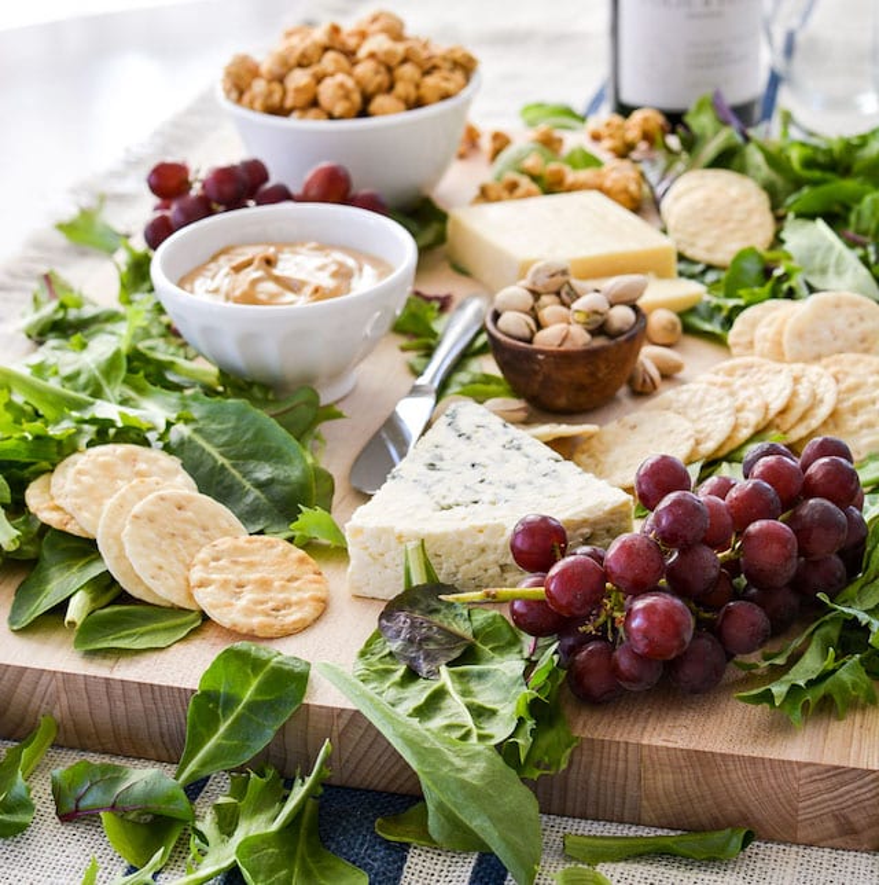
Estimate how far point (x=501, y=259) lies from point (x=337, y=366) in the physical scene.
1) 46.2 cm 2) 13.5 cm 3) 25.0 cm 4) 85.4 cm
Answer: 2
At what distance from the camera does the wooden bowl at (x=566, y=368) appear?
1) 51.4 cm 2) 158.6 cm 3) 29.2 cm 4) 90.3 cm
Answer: 4
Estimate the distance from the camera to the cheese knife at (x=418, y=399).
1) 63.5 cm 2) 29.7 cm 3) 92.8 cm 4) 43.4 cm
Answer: 3
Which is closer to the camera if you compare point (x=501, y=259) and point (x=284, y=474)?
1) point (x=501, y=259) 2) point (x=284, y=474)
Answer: 2
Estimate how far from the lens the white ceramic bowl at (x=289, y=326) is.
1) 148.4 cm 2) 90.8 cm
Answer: 2
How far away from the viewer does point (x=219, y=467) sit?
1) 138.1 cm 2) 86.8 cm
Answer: 2
